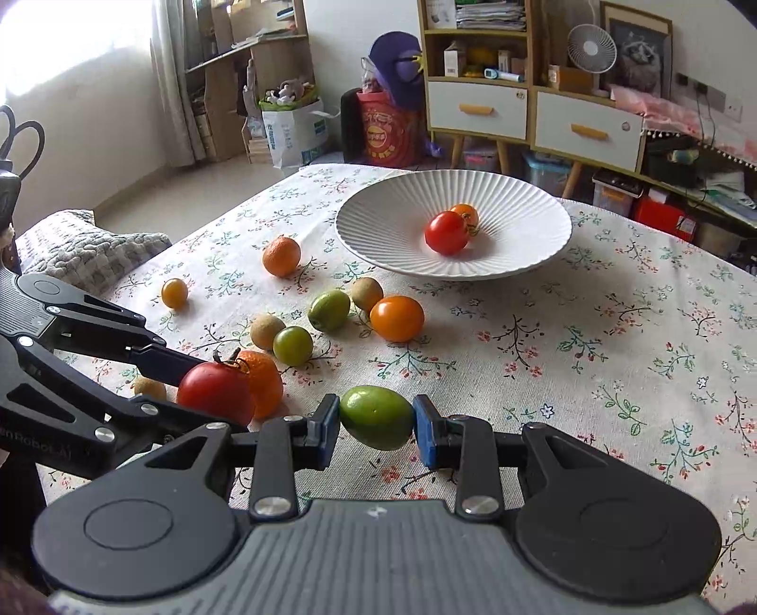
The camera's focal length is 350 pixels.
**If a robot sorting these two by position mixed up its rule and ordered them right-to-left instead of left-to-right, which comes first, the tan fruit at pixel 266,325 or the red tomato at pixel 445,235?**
the red tomato

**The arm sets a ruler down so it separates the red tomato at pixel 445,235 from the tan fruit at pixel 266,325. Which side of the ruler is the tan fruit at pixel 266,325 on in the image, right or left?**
left

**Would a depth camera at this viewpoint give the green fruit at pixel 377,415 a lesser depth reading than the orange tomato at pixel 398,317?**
yes

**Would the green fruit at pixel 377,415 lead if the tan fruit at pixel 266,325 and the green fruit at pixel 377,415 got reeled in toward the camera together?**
yes

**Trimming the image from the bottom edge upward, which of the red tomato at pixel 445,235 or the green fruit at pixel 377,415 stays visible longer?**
the red tomato

